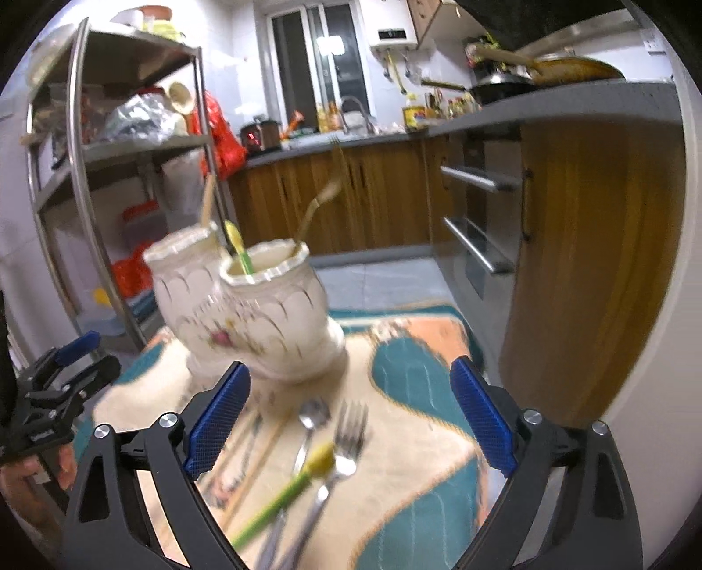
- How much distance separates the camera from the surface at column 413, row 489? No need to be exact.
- Approximately 14 cm.
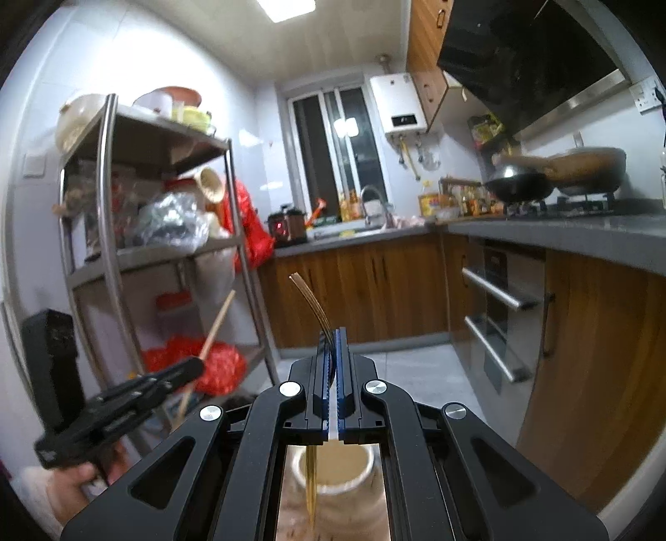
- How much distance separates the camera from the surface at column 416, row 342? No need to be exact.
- Approximately 158 cm.
